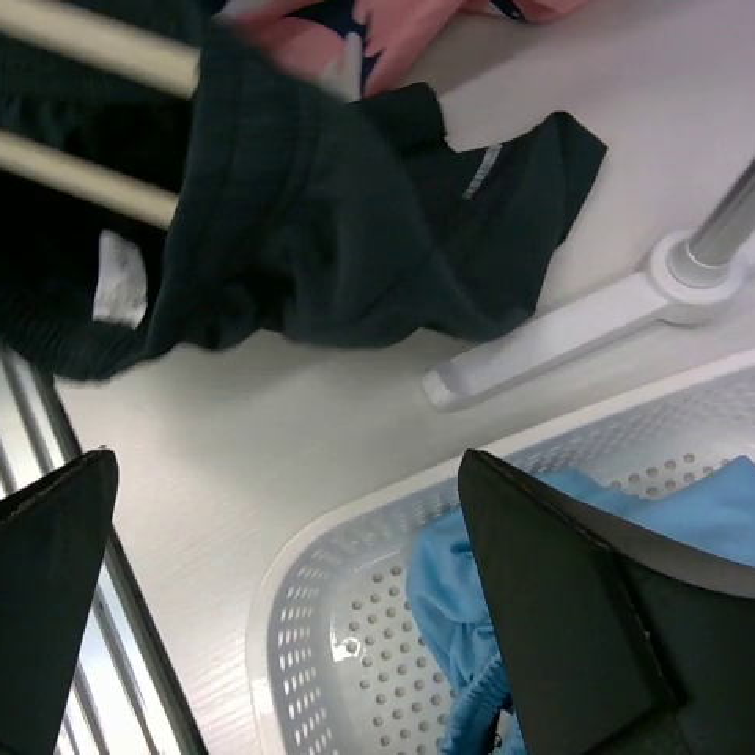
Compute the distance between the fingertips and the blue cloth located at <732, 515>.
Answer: It measures 20.2 centimeters.
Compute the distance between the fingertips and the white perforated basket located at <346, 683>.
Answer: It measures 26.6 centimeters.
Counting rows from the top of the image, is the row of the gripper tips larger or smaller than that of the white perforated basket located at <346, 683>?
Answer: The row number is smaller for the gripper tips.
